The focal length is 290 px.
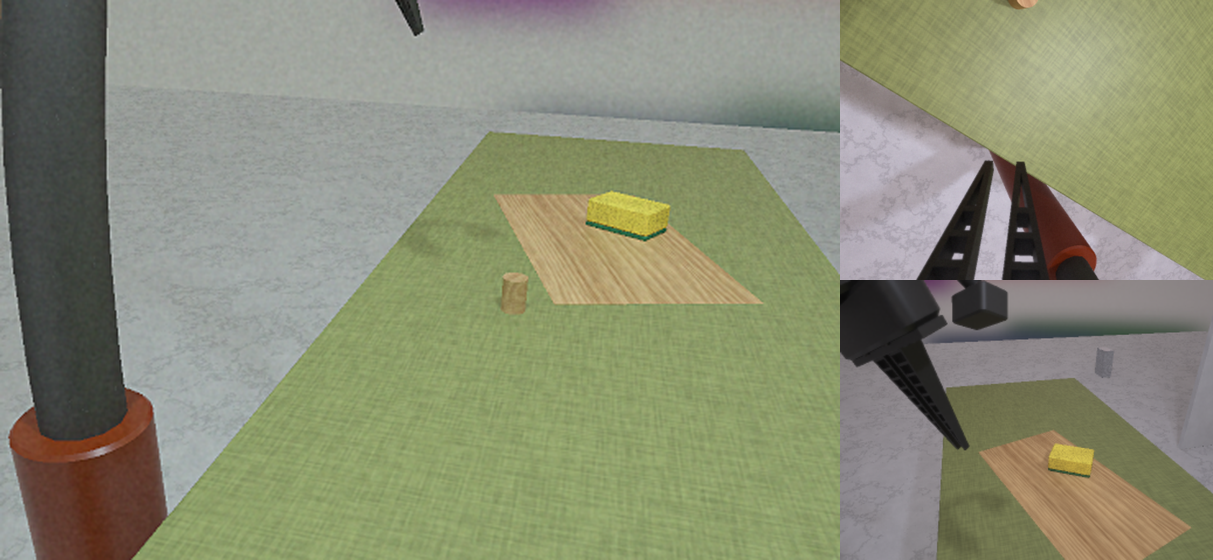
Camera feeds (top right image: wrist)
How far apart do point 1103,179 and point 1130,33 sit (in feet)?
0.688

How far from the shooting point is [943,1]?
0.981 feet

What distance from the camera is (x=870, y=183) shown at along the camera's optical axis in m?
0.954

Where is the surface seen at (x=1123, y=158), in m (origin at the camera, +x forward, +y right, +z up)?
(0.437, 0.148, -0.028)

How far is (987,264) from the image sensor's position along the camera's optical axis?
1.202 m

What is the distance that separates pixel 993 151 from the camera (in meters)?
0.373

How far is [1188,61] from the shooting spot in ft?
1.342

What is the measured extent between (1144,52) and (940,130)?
726 mm

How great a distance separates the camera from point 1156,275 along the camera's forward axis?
5.107ft

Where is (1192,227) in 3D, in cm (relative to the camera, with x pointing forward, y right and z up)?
(54.2, 31.3, -16.6)

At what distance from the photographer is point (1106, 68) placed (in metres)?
0.377

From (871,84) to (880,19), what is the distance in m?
0.643

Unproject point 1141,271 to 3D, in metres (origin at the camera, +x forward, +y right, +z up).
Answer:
(1.507, 0.600, -0.687)

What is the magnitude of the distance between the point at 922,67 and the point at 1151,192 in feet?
1.300

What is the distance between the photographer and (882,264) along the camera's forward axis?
41.98 inches

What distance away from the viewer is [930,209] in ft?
3.426
